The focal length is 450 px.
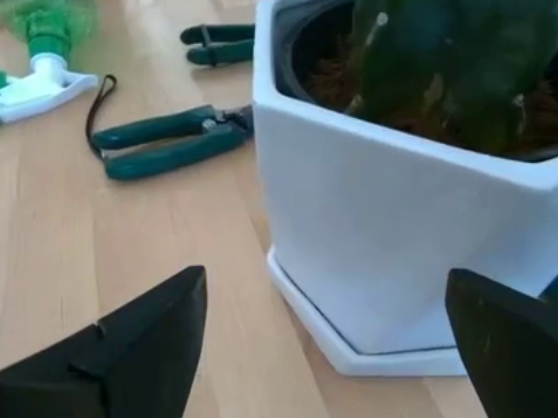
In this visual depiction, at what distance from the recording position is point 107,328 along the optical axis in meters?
0.073

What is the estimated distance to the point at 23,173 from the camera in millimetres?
308

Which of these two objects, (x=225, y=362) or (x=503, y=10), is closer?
(x=503, y=10)

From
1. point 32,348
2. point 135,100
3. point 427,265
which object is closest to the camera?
point 427,265

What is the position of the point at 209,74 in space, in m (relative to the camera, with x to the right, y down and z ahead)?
(-0.062, -0.119, 0.397)

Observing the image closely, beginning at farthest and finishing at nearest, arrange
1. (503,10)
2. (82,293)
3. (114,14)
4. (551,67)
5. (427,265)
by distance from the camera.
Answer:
(114,14)
(82,293)
(551,67)
(427,265)
(503,10)

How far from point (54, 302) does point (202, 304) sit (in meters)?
0.172

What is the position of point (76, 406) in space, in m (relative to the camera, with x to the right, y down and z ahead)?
(-0.024, 0.024, 0.053)

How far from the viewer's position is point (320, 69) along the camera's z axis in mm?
175

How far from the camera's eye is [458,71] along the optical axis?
5.13 inches

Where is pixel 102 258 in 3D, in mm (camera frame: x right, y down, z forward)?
(-101, 28, 257)

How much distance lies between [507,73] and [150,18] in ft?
1.444

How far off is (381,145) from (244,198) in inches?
7.35

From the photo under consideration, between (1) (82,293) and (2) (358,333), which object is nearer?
(2) (358,333)

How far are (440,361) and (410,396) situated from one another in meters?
0.023

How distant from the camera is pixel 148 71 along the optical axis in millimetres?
401

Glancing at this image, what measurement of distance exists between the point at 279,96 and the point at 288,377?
0.453 ft

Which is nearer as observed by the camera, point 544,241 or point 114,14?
point 544,241

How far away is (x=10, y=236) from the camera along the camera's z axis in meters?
0.269

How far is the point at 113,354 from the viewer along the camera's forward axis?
6.4cm

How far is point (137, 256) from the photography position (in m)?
0.258

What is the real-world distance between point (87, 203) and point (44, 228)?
0.095 feet

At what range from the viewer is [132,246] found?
0.263 metres
